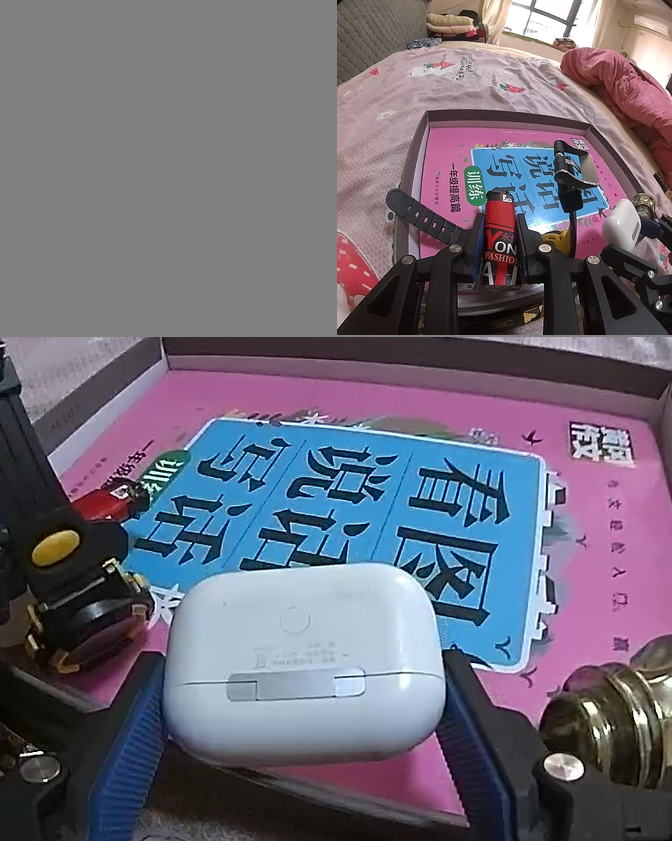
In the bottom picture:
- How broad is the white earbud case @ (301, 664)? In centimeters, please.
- 5.6cm
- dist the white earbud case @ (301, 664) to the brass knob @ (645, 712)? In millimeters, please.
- 71mm
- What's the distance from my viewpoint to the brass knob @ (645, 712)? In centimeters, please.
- 8.7cm
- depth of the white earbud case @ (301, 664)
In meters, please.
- 0.103m
